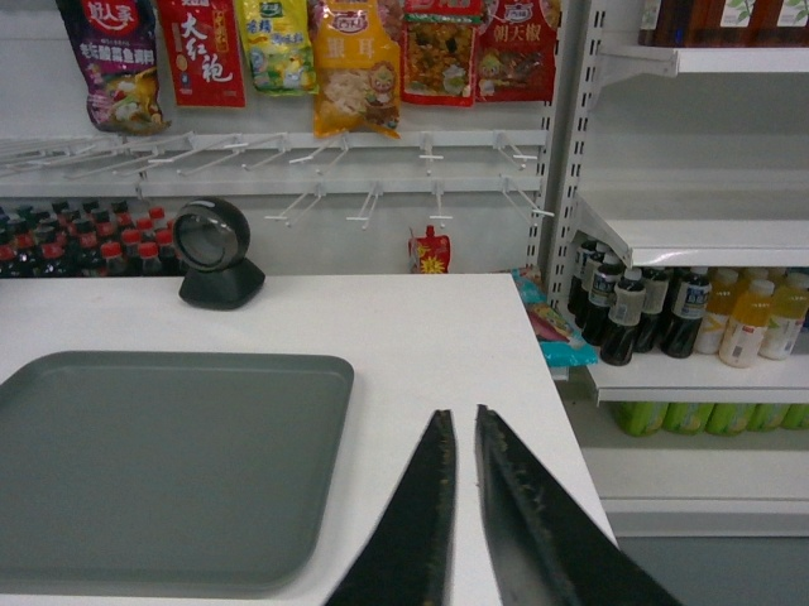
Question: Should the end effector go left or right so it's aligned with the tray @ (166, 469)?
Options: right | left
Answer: left

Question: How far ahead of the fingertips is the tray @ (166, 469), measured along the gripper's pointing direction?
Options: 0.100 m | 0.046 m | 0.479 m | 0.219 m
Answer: 0.219 m

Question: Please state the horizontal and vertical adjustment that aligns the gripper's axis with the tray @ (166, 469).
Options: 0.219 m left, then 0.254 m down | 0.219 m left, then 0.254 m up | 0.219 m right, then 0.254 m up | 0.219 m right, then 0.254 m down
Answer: 0.219 m left, then 0.254 m down

